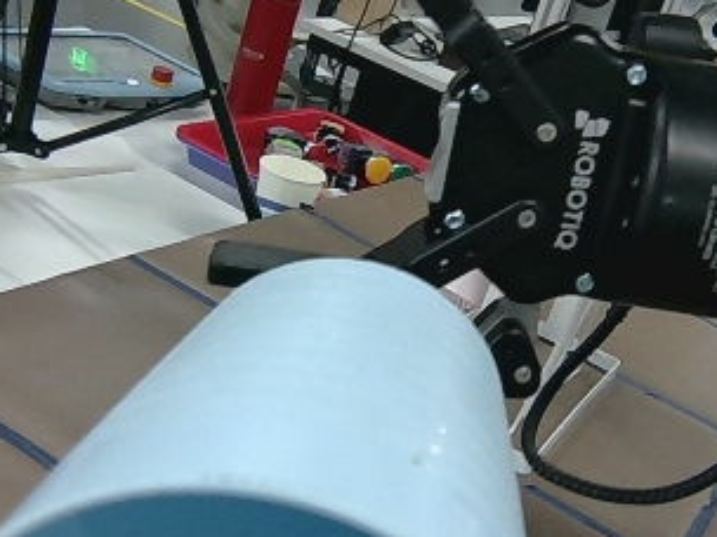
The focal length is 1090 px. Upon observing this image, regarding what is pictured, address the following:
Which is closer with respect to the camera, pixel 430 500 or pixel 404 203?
pixel 430 500

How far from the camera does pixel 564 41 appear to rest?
0.286m

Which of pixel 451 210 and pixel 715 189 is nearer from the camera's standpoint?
pixel 715 189

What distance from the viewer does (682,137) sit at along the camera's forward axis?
0.280 metres

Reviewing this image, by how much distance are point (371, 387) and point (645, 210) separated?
15.6 centimetres

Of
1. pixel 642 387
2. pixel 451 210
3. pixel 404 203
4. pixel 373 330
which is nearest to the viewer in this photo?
pixel 373 330

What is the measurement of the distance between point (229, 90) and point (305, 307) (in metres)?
1.335

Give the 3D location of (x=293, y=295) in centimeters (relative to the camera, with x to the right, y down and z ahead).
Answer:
(-1.0, 0.4, 18.0)

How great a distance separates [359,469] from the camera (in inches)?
4.94

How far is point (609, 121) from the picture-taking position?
0.288m

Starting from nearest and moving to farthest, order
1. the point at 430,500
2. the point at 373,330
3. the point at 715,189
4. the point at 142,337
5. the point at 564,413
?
1. the point at 430,500
2. the point at 373,330
3. the point at 715,189
4. the point at 142,337
5. the point at 564,413

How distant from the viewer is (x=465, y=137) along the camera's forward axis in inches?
11.52

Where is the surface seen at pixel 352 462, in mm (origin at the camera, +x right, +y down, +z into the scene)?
(-1, 22, 126)

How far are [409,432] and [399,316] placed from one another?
0.136 ft

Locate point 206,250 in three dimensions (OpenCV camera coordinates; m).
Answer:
(-0.128, -0.015, 0.944)

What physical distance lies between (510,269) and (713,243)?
0.055 m

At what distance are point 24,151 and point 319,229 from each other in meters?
0.317

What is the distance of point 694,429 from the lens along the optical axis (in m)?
0.908

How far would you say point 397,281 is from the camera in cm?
19.6

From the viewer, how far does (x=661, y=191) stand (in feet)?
0.916

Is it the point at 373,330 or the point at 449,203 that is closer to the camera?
the point at 373,330

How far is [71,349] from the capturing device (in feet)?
2.448

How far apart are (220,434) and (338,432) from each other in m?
0.014
